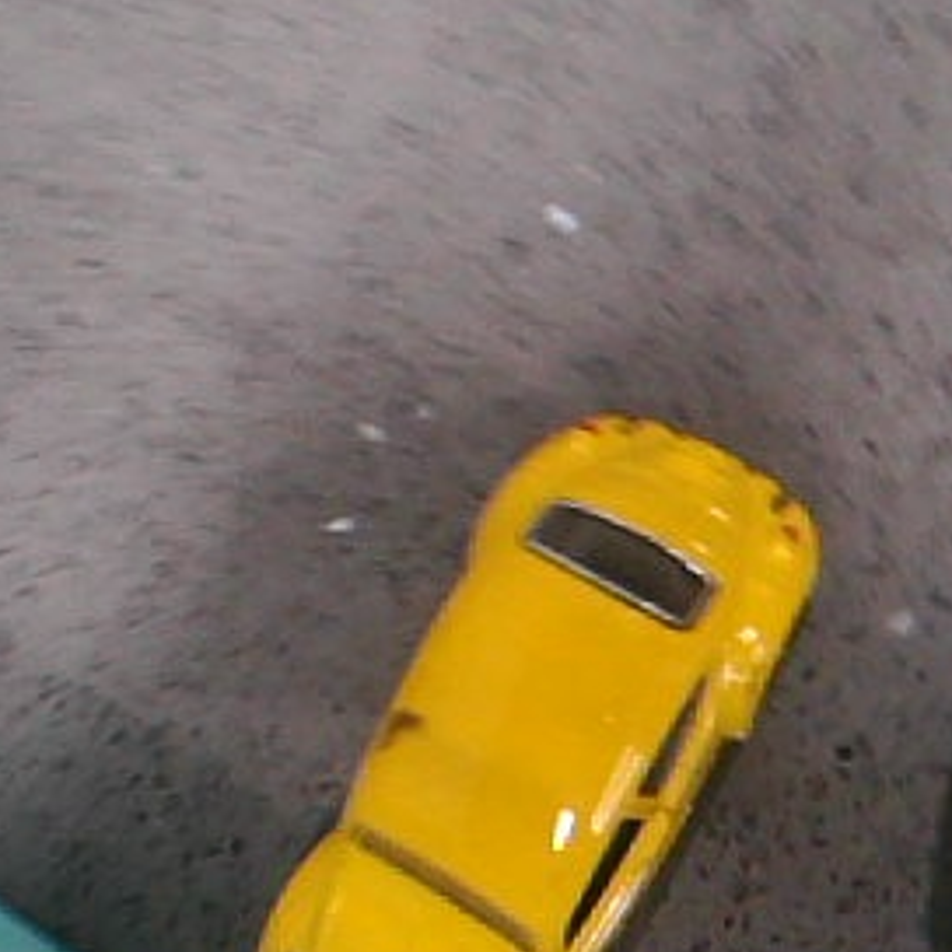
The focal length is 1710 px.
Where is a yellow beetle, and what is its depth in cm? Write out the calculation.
Location: (610, 631)
Edge pixels: (397, 698), (669, 842)
Span in the image = √((669 − 397)² + (842 − 698)²) = 308 px
Real span ≈ 4.1 cm
Depth = focal length × real span / span in the image = 1710 × 4.1 / 308 = 22.8 cm
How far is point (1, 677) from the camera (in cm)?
29.5
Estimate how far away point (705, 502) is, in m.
0.236
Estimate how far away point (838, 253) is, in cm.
25.8
